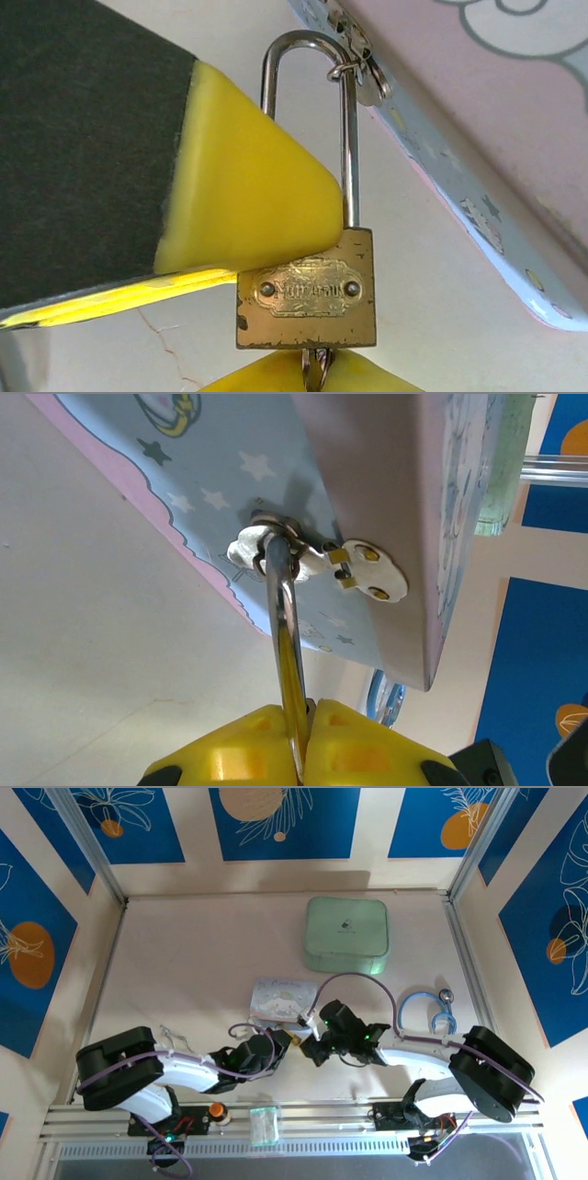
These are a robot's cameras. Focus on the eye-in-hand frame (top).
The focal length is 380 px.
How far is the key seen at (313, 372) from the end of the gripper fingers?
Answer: 1.6 centimetres
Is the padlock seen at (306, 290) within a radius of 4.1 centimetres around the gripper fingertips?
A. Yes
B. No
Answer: A. Yes
